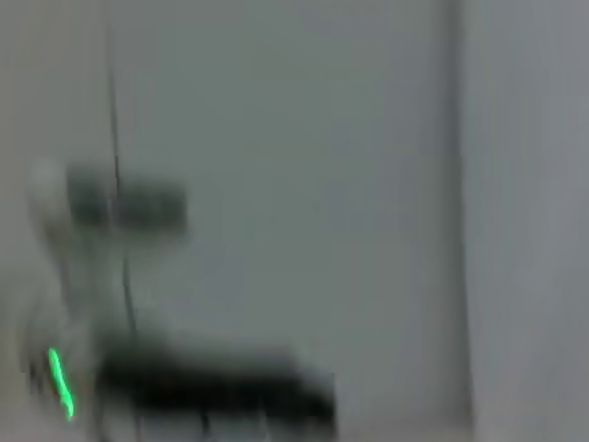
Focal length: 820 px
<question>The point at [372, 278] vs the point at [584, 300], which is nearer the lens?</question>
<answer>point at [584, 300]</answer>
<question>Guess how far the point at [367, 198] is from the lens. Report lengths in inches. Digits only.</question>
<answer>32.7</answer>
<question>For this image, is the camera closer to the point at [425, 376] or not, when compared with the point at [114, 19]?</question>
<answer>no</answer>
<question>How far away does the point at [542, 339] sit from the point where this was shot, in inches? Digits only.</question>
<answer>29.2</answer>
